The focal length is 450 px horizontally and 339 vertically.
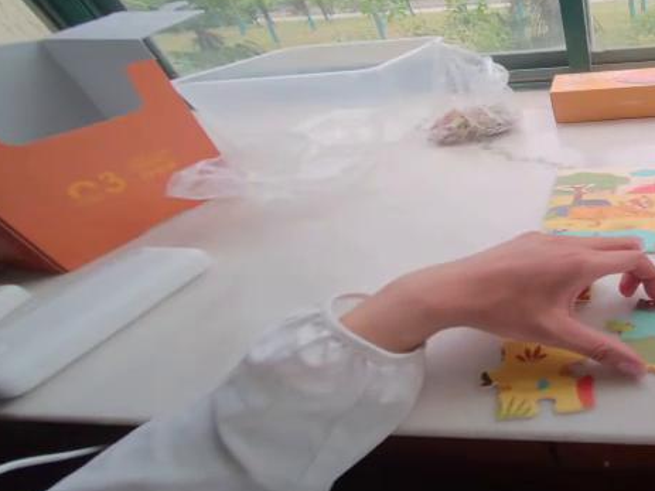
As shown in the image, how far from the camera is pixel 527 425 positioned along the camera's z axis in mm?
245

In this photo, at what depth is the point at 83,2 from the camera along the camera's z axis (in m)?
1.031

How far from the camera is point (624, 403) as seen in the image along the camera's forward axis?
0.224 metres

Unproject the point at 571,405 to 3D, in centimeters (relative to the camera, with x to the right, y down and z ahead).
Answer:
(12.0, 11.9, 23.8)

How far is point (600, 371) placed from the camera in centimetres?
24.3

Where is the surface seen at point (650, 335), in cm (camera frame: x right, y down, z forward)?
(18.2, 8.4, 24.4)

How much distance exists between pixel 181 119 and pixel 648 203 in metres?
0.518

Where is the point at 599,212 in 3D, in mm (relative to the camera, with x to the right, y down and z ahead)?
(223, -28, 360)

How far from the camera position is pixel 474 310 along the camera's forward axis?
26.1 cm

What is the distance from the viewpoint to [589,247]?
256 millimetres

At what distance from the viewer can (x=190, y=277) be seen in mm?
497

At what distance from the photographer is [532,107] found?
0.646m

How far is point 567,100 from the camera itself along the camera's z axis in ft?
1.745

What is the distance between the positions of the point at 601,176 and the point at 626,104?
0.673 ft
